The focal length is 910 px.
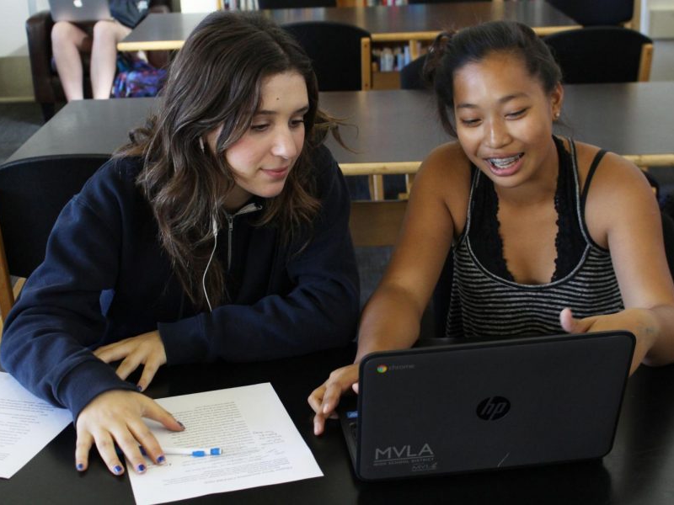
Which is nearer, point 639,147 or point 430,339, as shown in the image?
point 430,339

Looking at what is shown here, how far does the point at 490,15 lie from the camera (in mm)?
3833

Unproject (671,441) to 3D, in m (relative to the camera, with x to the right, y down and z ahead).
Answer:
(0.39, 0.22, 1.08)

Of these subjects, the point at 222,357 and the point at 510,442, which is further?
the point at 222,357

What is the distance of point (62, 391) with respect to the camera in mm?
1138

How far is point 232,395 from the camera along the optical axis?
1.19 meters

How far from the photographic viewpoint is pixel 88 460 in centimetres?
105

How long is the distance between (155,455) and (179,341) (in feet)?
0.85

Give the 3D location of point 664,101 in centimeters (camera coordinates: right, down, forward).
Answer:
(93, -43, 261)

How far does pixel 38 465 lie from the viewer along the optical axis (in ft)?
3.42

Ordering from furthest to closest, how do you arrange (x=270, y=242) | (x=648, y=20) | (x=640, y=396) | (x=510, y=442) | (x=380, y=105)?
(x=648, y=20), (x=380, y=105), (x=270, y=242), (x=640, y=396), (x=510, y=442)

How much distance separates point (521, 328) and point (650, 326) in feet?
1.09

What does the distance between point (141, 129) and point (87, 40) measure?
152 inches

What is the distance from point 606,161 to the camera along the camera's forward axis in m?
1.54

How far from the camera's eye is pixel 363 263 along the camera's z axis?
3.33m

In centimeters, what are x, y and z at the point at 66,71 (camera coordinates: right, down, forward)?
(-147, -99, 496)

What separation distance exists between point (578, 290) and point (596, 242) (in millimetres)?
87

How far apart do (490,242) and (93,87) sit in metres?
3.80

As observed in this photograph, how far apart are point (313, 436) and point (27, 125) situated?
4447 millimetres

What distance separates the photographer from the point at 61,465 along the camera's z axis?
104 centimetres

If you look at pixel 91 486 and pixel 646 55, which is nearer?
pixel 91 486

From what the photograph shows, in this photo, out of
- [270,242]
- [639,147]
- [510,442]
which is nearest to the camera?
[510,442]

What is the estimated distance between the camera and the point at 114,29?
4979mm
